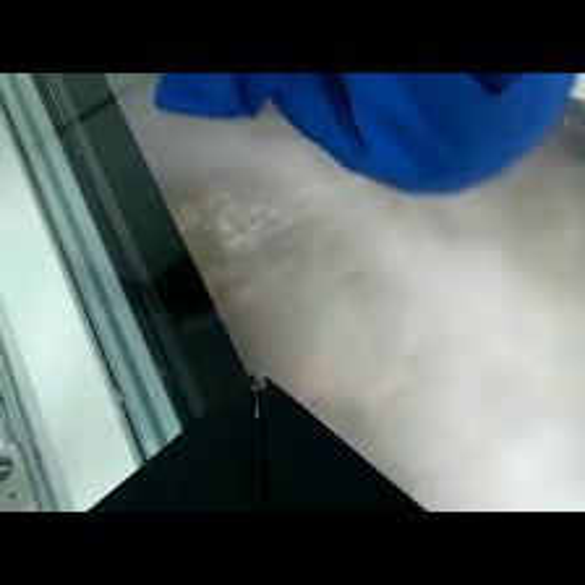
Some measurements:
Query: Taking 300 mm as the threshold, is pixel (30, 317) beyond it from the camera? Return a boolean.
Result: True
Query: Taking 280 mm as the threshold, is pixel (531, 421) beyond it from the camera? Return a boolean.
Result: True
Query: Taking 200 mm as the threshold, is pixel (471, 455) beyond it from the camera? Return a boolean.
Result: True
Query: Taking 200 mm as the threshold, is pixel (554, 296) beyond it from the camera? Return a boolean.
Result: True
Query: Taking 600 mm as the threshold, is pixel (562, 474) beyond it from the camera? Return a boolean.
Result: False
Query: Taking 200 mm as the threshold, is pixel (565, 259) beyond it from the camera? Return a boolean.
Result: True
